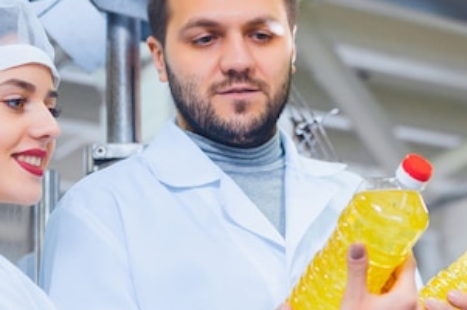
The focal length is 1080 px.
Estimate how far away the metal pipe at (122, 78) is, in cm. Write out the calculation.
Opposite edges: (123, 15), (122, 143)
Real size ≈ 31.0 cm
Size in pixels = √((123 − 122)² + (143 − 15)²) = 128 px
Distance = focal length × real size ÷ size in pixels = 1080 × 31.0 ÷ 128 = 261.6 cm
